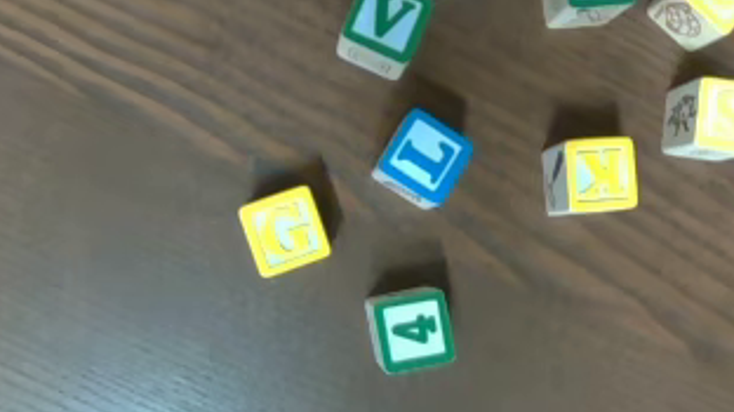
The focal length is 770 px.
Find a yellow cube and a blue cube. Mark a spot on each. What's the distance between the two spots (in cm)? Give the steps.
Yellow cube: at (283, 234), depth ≈ 30.9 cm
Blue cube: at (419, 168), depth ≈ 31.4 cm
Offset in the image plane ≈ 6.2 cm
Depth offset = 31.4 − 30.9 = 0.5 cm
Distance = √(offset in the image plane² + depth offset²) = √(6.2² + 0.5²) = 6.2 cm
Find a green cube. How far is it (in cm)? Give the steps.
Position in the image: (410, 328)
Opposite edges: (373, 337), (449, 322)
Size in the image = √((449 − 373)² + (337 − 322)²) = 77 px
Real size ≈ 3.2 cm
Depth = focal length × real size / size in the image = 770 × 3.2 / 77 = 32.0 cm
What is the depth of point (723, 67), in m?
0.36
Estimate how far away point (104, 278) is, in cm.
33.1
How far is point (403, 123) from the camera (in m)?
0.32
